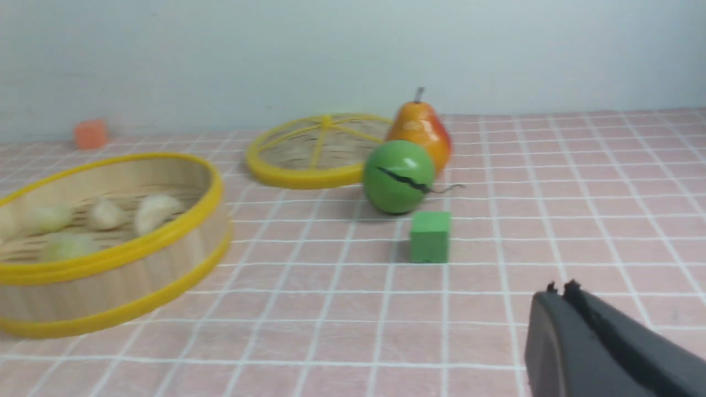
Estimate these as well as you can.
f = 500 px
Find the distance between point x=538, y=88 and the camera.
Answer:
~0.740 meters
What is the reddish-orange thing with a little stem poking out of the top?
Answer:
A pear
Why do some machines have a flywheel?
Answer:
A flywheel stores rotational energy, which helps keep the machine turning smoothly.
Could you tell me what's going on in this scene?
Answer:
A round, yellow-rimmed basket holding several pale, rounded items sits on a tiled surface. Farther back are a round yellow-rimmed lid, a pear, a green ball-shaped object, and green and orange blocks. The dark tip of a gripper reaches in from the lower right corner.
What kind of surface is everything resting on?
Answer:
A tiled surface with pale grout lines
